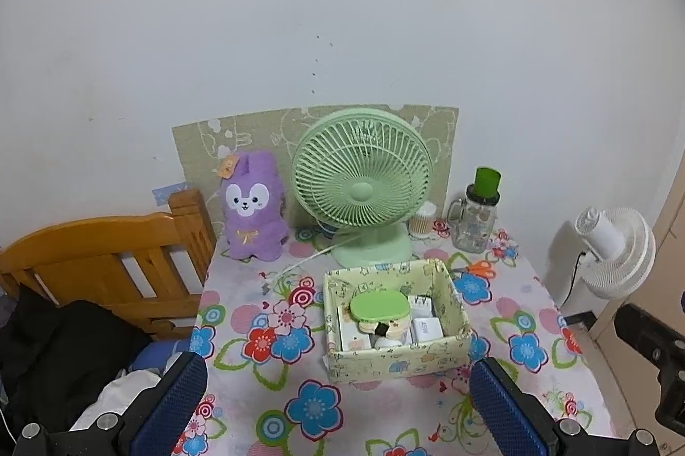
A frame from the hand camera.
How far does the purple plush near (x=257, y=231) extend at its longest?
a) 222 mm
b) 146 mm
a
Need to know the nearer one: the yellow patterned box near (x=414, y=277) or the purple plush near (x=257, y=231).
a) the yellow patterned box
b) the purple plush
a
